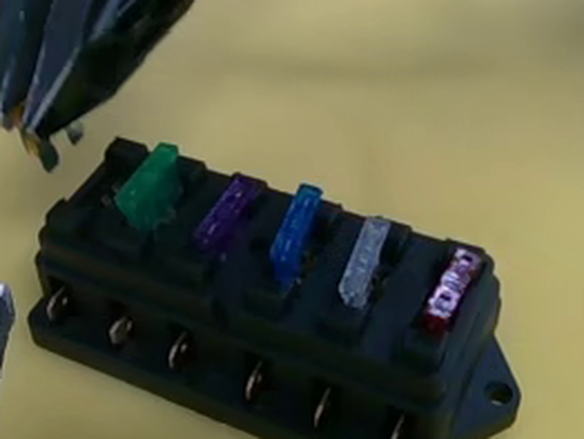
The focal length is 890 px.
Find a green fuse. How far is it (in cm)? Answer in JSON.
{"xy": [148, 194], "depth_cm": 17.5}
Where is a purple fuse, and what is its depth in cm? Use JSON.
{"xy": [221, 221], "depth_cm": 17.2}
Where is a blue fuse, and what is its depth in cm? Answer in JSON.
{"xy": [286, 250], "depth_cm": 16.5}
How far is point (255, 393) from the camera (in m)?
0.17
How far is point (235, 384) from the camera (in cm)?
17.6
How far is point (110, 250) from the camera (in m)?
0.17
